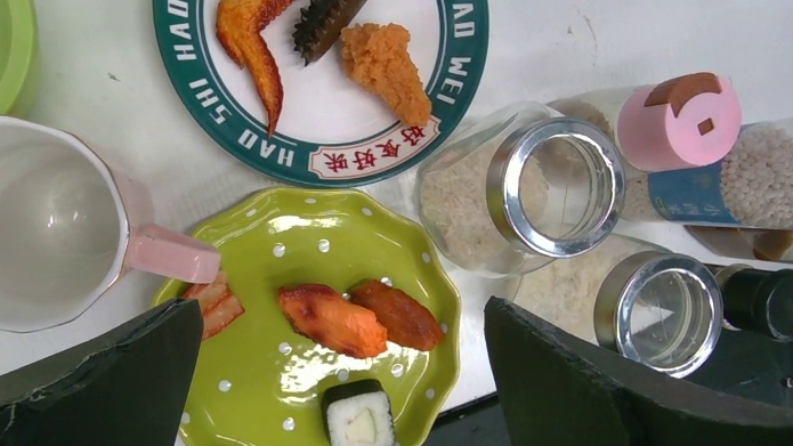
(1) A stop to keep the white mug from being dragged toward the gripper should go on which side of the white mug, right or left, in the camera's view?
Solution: right
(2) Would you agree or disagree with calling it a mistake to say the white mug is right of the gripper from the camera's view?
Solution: agree
